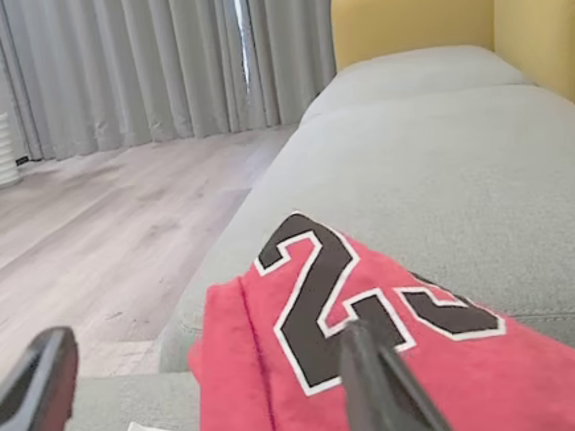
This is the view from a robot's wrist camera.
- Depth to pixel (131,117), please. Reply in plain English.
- Pixel (131,117) is at a depth of 3.82 meters.
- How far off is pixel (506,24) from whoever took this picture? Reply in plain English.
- From the lens, pixel (506,24) is about 2.26 meters away.
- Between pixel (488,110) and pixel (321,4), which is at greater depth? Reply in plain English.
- Comparing how far pixel (488,110) and pixel (321,4) are from the camera, the farther is pixel (321,4).
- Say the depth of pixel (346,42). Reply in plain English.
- Along the camera's viewing axis, pixel (346,42) is 2.74 meters out.
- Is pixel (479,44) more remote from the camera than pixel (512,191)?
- Yes.
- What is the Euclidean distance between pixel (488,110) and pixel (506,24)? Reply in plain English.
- The actual distance between pixel (488,110) and pixel (506,24) is close to 1.18 meters.
